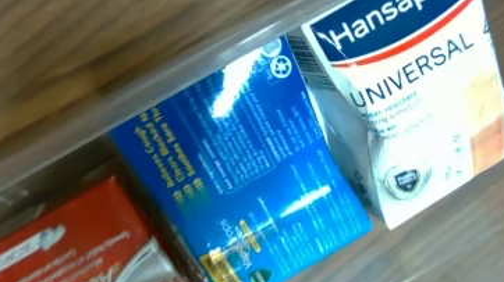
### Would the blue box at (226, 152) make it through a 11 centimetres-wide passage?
yes

